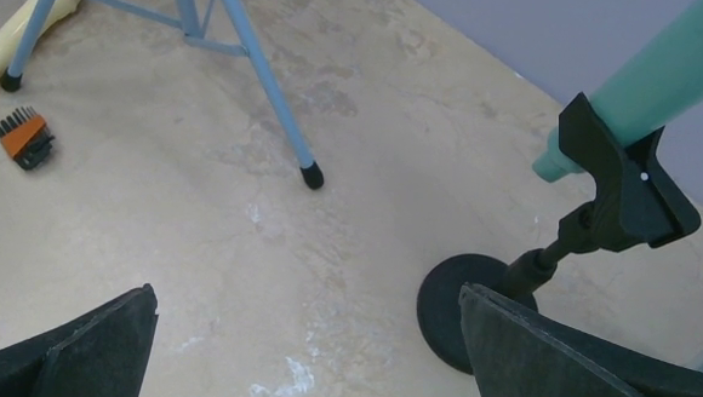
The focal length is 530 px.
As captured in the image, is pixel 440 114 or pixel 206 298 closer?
pixel 206 298

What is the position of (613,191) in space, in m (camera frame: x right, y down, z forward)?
(0.125, -0.004, 0.260)

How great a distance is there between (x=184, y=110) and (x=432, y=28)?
318mm

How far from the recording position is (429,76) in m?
0.616

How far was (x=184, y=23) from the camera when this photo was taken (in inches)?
21.03

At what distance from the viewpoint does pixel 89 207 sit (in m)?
0.507

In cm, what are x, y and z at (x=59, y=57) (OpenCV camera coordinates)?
(-34.0, -16.4, 58.0)

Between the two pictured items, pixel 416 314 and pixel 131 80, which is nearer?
pixel 416 314

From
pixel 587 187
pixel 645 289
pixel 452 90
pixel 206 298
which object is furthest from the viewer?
pixel 452 90

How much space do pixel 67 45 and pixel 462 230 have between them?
1.630 feet

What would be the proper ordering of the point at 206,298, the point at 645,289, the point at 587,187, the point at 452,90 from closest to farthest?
the point at 206,298 → the point at 645,289 → the point at 587,187 → the point at 452,90

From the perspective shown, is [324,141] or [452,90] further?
[452,90]

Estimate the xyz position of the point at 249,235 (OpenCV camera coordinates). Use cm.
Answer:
(-10.1, 3.6, 51.2)

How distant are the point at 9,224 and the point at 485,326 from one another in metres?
0.516

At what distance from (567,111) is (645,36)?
29.4cm

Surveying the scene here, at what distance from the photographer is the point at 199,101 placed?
0.573 metres

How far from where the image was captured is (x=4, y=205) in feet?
1.640

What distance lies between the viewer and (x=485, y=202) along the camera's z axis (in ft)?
1.808

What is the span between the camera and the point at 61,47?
587 millimetres

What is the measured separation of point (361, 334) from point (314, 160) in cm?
17.2

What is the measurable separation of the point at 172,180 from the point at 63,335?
45.2cm

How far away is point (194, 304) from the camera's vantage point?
0.478 m

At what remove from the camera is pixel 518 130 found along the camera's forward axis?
59.5 cm
